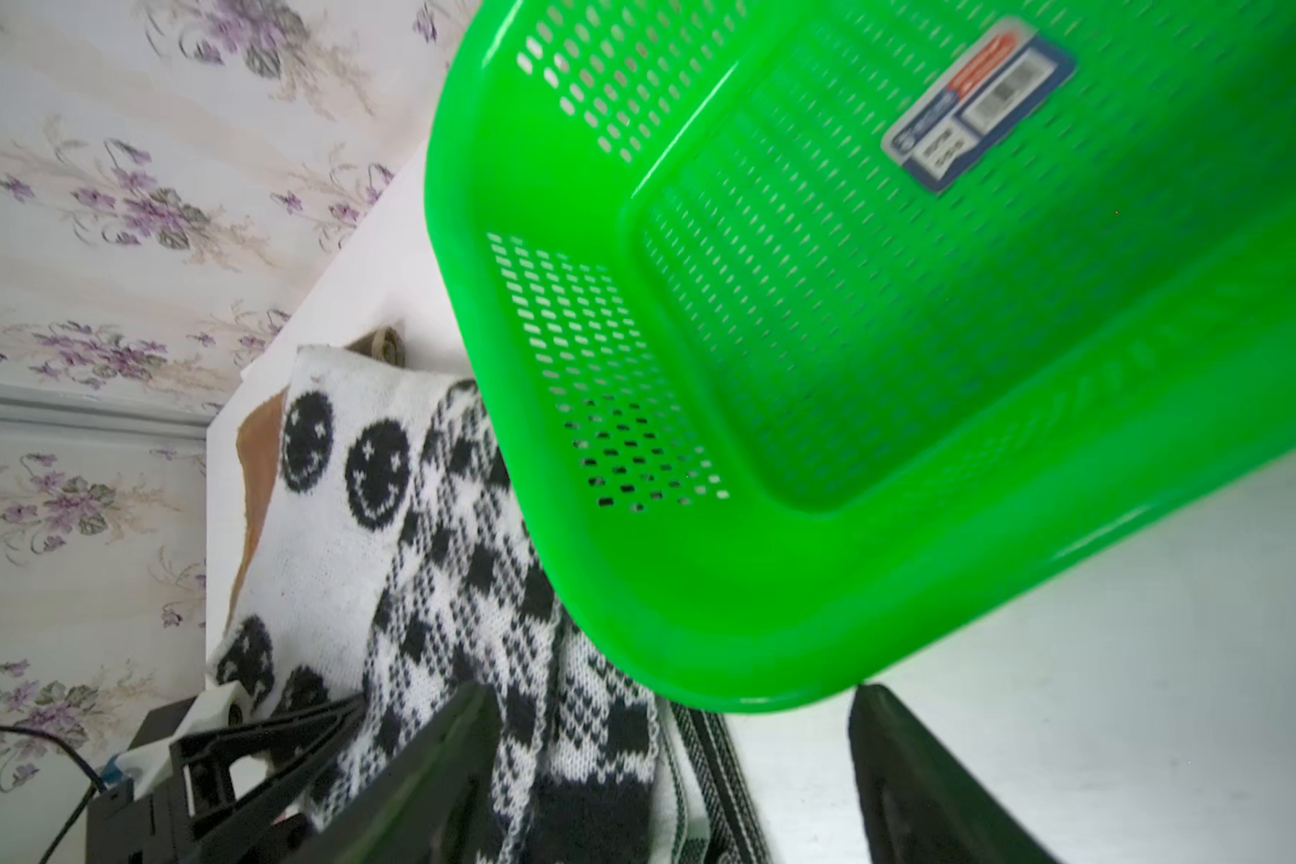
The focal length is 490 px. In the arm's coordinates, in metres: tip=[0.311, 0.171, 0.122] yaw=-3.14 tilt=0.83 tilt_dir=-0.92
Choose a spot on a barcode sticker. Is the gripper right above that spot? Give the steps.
Barcode sticker: at (1014, 67)
Spot straight below the gripper: (727, 674)
Offset right in the image ≈ 0.076 m
Offset up in the image ≈ 0.187 m
Image right, in the arm's axes = (cos(yaw), sin(yaw)) = (cos(-3.14), sin(-3.14)) = (-1.000, -0.002)
Image up, in the arm's axes = (-sin(yaw), cos(yaw)) = (0.002, -1.000)
Move = offset right × image right + offset up × image up = 0.076 × (-1.000, -0.002) + 0.187 × (0.002, -1.000) = (-0.076, -0.187) m
Target = tip + move = (0.311, 0.171) + (-0.076, -0.187) = (0.235, -0.016) m
Distance to move = √((-0.076)² + (-0.187)²) = 0.202 m
Lined up (within 0.02 m)? 0.202 ≥ 0.02, so no
